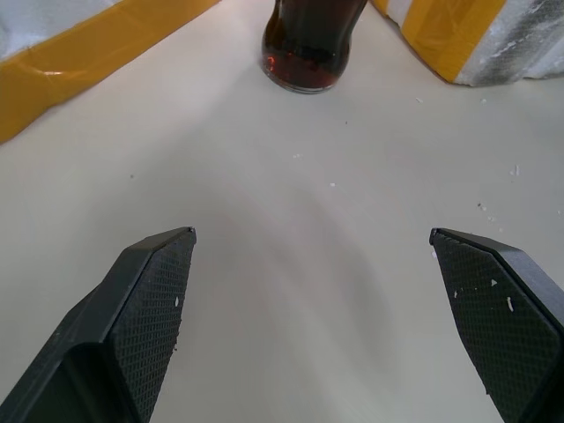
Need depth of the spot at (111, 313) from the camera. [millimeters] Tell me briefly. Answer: Somewhere near 60 mm.
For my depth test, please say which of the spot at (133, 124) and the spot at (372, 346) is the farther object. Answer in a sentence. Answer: The spot at (133, 124) is more distant.
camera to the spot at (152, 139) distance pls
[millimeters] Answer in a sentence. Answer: The spot at (152, 139) sits about 164 mm away.
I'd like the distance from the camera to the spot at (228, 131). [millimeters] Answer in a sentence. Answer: I'd say 175 mm.
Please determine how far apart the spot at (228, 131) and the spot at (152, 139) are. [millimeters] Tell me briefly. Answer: approx 36 mm
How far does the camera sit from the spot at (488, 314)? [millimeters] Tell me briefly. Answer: Roughly 74 mm from the viewpoint.
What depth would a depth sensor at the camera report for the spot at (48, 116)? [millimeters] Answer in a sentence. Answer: It's roughly 161 mm from the lens.
